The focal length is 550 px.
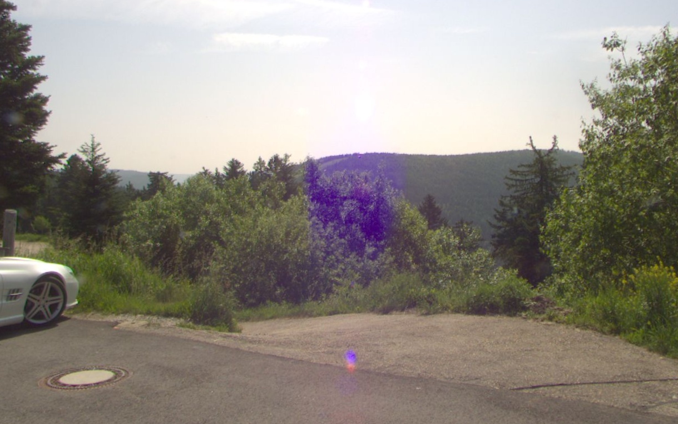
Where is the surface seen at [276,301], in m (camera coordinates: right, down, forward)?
(-1.64, 2.26, 14.50)

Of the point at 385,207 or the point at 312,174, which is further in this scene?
the point at 312,174

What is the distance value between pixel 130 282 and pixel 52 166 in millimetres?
12694

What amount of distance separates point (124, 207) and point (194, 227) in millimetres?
8891

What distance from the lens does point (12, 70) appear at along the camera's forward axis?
2017cm

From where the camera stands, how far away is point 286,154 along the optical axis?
1201 inches

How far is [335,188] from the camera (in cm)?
1824

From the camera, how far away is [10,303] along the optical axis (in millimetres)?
6682

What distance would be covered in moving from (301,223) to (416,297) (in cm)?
860

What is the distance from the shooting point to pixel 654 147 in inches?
355

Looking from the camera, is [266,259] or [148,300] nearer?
[148,300]

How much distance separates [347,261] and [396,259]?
2.42 metres

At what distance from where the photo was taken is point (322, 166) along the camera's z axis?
18.9m

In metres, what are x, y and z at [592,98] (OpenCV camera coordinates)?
(6.03, -2.58, 12.77)

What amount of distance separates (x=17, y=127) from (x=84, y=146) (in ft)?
32.7

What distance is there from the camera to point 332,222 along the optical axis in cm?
1785

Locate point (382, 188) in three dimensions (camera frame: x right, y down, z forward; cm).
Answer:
(150, -77, 1851)

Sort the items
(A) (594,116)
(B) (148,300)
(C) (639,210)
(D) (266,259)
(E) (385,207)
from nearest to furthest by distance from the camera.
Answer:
(B) (148,300)
(C) (639,210)
(A) (594,116)
(D) (266,259)
(E) (385,207)

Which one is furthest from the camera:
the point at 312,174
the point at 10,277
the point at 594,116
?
the point at 312,174

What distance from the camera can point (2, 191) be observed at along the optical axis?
1814 cm

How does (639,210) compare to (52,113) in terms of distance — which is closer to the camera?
(639,210)

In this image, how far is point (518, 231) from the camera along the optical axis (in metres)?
56.3

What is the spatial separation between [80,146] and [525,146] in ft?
147
